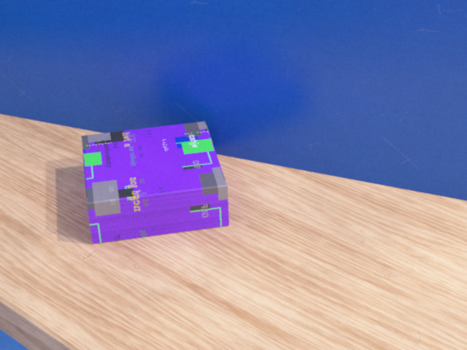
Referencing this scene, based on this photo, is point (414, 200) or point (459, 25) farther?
point (414, 200)

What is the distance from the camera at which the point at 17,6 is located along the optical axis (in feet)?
2.138

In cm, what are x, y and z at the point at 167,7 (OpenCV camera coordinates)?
(-4.6, -11.6, 60.0)

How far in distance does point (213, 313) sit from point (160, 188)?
96mm

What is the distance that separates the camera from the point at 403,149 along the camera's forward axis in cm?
58.3

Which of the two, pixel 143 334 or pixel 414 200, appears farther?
pixel 414 200

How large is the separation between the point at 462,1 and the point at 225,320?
0.772ft

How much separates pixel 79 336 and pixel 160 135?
6.98 inches

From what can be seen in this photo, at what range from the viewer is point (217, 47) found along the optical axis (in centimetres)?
60.1

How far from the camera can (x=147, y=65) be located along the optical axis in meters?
0.632

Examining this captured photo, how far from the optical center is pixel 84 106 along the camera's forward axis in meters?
0.676

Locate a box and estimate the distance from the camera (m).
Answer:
(153, 182), 0.556 m

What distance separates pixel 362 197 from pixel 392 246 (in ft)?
0.190

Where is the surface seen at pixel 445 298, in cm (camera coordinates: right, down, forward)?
(12.2, 7.1, 49.9)

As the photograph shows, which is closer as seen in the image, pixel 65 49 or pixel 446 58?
pixel 446 58

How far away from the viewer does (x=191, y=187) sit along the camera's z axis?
0.550 metres

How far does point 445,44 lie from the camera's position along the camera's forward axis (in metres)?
0.535

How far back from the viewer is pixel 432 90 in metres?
0.553
